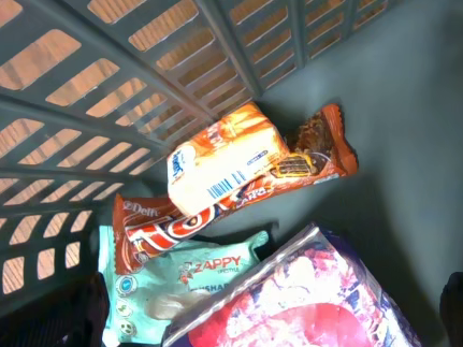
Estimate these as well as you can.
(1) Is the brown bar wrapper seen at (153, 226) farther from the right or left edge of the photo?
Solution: Right
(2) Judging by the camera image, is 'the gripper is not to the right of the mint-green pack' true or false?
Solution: False
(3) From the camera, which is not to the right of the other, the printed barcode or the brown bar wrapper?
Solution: The brown bar wrapper
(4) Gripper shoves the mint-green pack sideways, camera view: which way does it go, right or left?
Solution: Left
